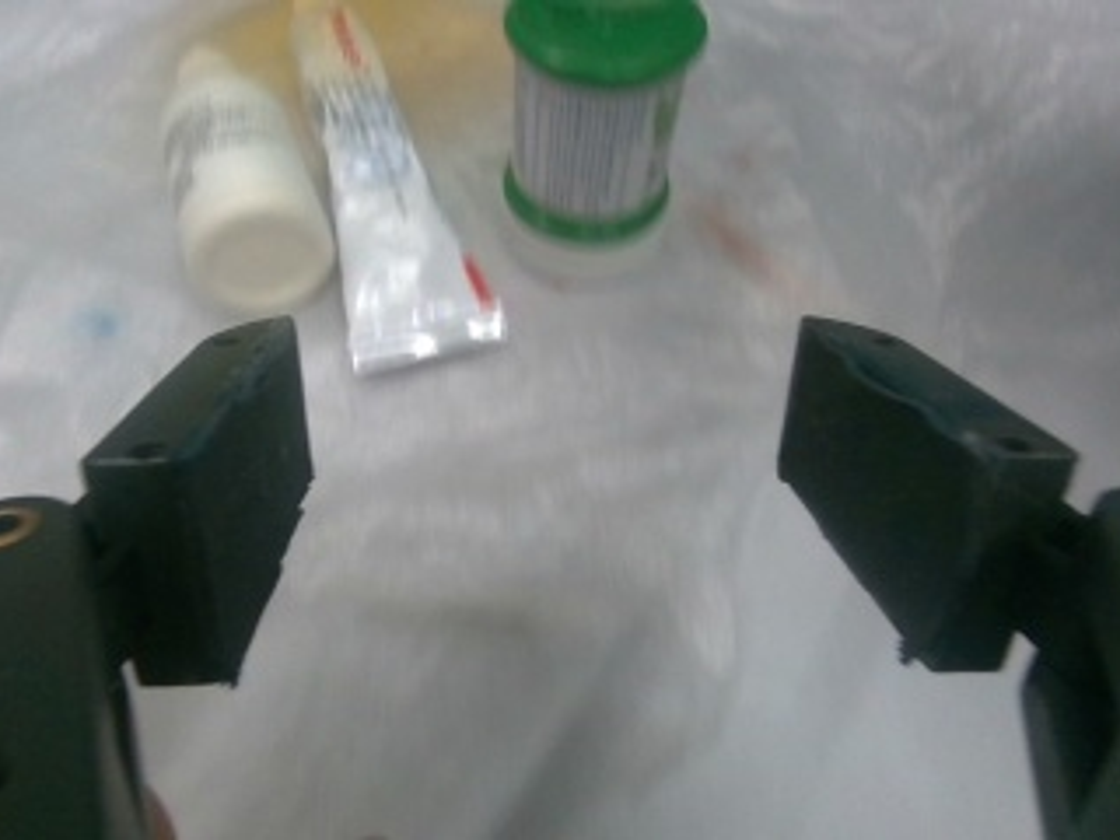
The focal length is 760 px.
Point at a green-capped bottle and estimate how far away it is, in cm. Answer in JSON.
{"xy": [589, 113], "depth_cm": 14.7}
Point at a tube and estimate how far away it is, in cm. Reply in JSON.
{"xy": [397, 211], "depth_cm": 18.0}
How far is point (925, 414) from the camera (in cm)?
8.0
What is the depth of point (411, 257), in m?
0.174
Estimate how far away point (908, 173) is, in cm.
20.4
